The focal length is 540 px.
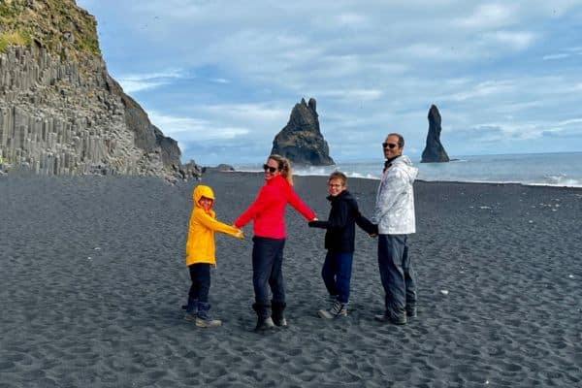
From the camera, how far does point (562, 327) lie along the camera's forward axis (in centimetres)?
923

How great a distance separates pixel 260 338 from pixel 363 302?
305 cm

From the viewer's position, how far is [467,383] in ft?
22.4

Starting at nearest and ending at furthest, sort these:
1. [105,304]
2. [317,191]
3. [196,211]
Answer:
[196,211] → [105,304] → [317,191]

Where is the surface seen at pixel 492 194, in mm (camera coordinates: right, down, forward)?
(16307, 39, 44094)

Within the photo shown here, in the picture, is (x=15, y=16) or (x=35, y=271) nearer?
(x=35, y=271)

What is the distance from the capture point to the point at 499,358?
771 centimetres

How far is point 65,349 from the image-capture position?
779 cm

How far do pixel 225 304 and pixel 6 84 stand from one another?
153 feet

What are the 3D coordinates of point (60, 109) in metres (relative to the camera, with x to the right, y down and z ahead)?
(-23.82, -8.78, 56.28)

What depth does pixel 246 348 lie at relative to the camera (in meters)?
7.96

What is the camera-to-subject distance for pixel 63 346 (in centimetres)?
794

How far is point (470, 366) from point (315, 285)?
209 inches

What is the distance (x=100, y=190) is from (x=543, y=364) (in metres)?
34.2

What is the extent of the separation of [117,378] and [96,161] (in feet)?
168

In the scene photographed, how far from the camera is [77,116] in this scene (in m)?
57.8

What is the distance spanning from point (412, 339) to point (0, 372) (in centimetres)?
580

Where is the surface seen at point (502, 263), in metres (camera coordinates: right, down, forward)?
(6.00, 1.96, 15.40)

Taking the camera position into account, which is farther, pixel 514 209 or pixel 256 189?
pixel 256 189

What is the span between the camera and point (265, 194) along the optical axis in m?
8.31

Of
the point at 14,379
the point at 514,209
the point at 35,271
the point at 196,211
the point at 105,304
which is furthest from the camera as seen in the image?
the point at 514,209

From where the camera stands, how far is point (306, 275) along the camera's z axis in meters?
13.4

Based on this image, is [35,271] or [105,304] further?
[35,271]
